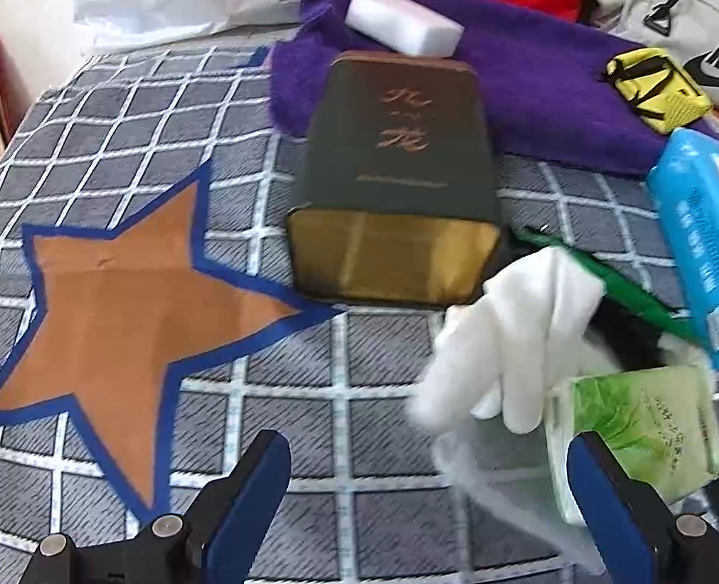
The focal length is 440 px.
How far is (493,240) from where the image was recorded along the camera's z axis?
15.4cm

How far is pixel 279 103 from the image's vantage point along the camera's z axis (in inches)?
9.51

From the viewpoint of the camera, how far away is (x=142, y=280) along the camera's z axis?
19.8 centimetres

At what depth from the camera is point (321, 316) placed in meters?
0.193

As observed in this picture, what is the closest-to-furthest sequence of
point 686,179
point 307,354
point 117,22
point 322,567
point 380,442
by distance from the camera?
1. point 322,567
2. point 380,442
3. point 307,354
4. point 686,179
5. point 117,22

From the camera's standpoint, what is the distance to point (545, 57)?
0.347m

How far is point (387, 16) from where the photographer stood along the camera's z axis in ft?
0.941

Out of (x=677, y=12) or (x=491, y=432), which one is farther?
(x=677, y=12)

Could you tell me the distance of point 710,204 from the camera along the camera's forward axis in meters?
0.187

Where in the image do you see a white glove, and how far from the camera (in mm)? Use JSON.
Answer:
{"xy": [522, 319], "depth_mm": 150}

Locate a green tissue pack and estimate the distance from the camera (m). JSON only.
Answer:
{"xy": [636, 433], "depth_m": 0.124}

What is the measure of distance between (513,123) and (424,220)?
137 millimetres

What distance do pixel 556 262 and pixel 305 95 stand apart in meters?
0.166

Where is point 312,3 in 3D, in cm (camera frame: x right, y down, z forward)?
(-4.9, -24.3, 31.0)

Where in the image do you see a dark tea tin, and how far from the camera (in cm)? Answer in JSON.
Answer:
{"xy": [394, 184], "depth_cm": 15.3}

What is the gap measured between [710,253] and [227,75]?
0.349m

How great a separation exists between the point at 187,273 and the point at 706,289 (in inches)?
10.86

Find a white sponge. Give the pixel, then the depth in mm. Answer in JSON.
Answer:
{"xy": [401, 28], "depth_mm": 284}

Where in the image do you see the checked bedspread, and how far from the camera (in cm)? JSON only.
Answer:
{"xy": [365, 540], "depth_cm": 14.1}

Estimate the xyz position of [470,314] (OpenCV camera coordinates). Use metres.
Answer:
(0.039, 0.008, 0.151)

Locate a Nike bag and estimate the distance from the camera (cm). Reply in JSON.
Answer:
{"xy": [714, 42], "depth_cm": 30.4}

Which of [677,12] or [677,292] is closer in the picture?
[677,292]

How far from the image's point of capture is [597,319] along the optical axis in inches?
7.49
